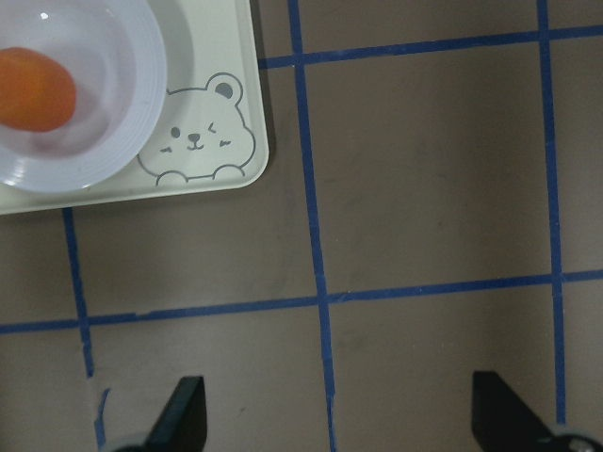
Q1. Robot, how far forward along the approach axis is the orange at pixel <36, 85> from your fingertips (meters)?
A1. 0.223

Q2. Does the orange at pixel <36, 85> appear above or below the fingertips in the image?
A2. above

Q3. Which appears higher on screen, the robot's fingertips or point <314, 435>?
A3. the robot's fingertips

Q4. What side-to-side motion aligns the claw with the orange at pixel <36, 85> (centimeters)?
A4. left by 23.7

